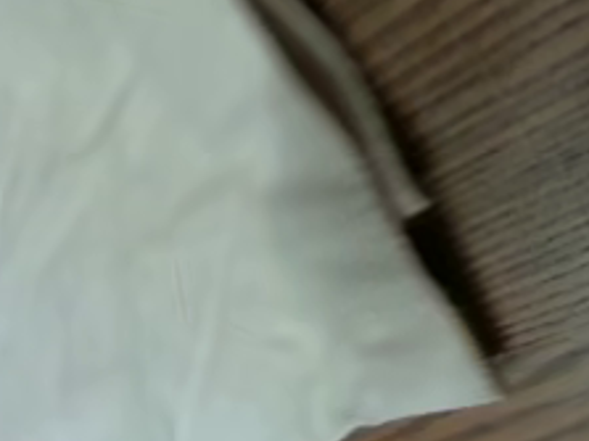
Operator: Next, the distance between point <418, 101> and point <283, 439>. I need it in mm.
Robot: 108 mm.
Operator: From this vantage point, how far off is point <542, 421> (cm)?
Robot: 19.6 cm.
